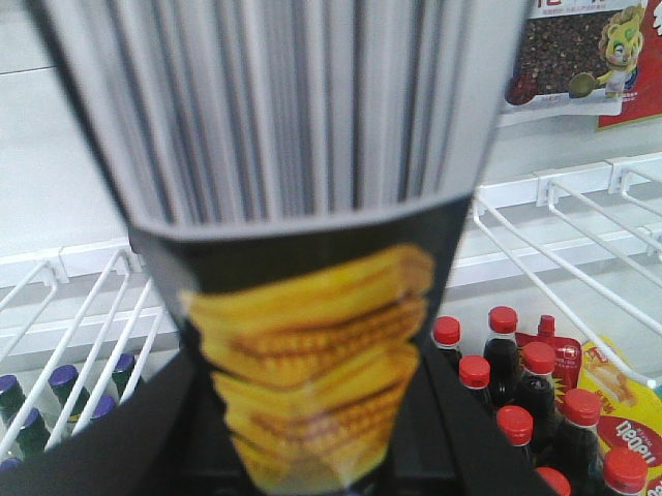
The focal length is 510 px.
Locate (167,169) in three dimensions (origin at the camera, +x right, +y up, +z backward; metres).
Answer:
(-0.016, 0.006, -0.055)

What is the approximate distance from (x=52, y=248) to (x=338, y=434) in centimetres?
55.1

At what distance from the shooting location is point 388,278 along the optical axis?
61 millimetres

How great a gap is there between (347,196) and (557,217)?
62.7 cm

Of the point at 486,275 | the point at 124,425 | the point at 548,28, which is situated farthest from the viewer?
the point at 486,275

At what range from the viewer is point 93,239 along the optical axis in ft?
1.78

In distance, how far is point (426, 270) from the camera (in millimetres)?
66

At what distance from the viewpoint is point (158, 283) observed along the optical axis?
0.07 m

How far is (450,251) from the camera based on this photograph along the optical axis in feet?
0.22

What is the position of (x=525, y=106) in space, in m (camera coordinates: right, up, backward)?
(0.182, 0.108, -0.455)

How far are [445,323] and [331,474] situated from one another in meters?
0.53

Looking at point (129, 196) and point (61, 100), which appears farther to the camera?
point (61, 100)

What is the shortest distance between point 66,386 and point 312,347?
61.2 centimetres

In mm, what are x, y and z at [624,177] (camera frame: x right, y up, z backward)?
(340, 57, -575)

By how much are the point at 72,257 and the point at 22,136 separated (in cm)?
12.8

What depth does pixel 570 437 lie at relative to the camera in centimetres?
47.9

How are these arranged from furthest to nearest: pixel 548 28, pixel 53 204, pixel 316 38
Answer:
pixel 53 204 > pixel 548 28 > pixel 316 38

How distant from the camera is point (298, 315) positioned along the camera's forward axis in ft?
0.20

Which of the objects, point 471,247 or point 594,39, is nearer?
point 594,39

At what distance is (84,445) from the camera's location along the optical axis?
0.06 metres

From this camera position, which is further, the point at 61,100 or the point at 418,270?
the point at 61,100

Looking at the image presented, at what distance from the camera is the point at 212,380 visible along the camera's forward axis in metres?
0.07

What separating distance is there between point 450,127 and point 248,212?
2.4 cm
